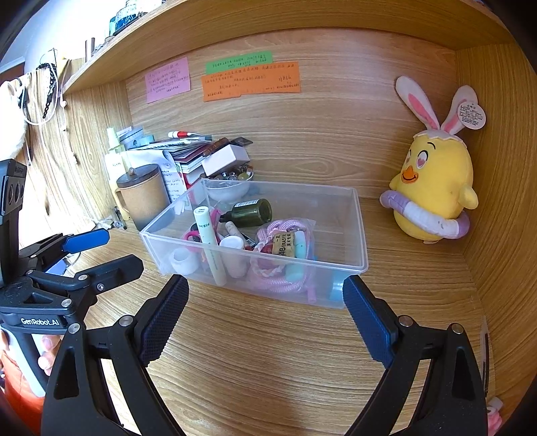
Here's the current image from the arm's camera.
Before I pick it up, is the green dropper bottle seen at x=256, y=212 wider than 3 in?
nope
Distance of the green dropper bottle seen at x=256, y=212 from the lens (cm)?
Estimated at 29.8 cm.
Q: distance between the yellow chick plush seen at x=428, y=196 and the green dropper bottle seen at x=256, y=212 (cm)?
Roughly 24.7 cm in a straight line.
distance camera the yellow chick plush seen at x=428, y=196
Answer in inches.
Looks like 8.4 in.
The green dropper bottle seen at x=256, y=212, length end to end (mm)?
Estimated 82 mm.
